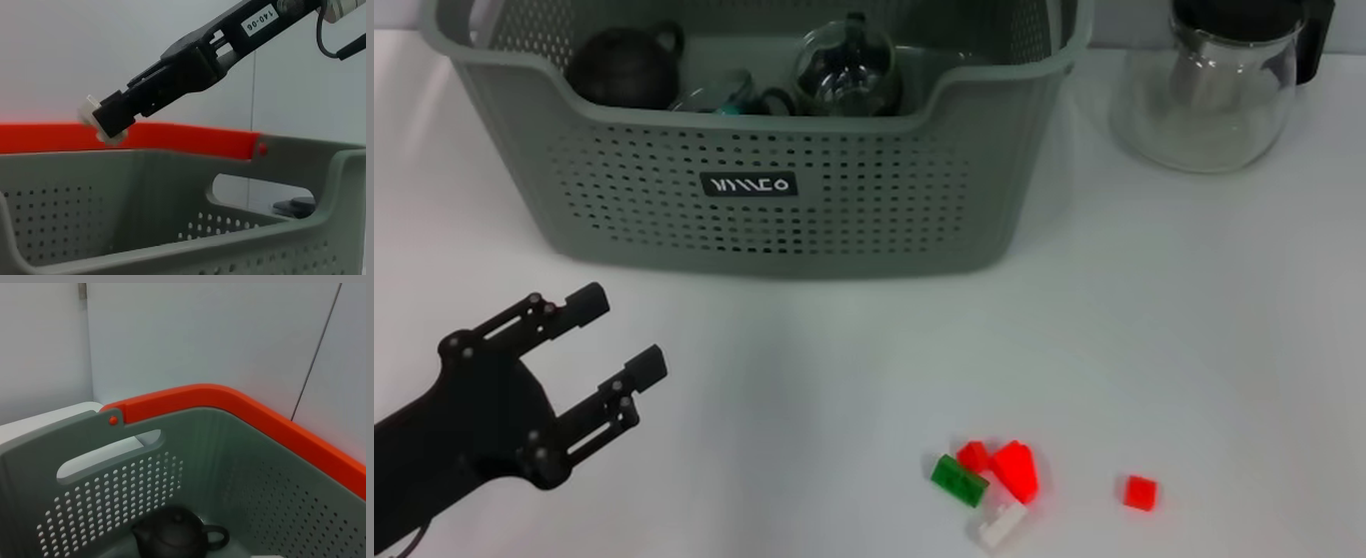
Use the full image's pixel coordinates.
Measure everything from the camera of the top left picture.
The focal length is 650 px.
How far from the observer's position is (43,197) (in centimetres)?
53.8

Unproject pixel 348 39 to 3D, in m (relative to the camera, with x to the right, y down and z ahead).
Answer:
(0.203, -0.121, 0.785)

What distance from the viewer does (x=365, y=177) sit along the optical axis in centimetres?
40.3

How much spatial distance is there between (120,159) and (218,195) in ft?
0.472

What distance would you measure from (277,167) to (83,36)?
0.201 meters

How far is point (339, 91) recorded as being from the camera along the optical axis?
2.589ft

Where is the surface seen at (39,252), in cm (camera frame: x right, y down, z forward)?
(-11.2, 9.1, 53.9)

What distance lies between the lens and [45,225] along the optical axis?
1.774ft

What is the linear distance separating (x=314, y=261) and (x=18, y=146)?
26.3 cm

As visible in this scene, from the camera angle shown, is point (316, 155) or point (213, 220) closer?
point (316, 155)

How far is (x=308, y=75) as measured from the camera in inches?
29.45

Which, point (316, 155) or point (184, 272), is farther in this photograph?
point (316, 155)

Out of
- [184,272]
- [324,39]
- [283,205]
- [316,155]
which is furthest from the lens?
[324,39]

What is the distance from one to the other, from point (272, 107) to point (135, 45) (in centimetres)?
19.2

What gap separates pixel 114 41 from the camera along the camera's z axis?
582mm

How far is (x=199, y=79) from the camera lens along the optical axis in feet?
1.431

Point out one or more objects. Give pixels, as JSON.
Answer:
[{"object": "small white block", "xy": [91, 112]}]

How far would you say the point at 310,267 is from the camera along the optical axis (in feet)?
1.210
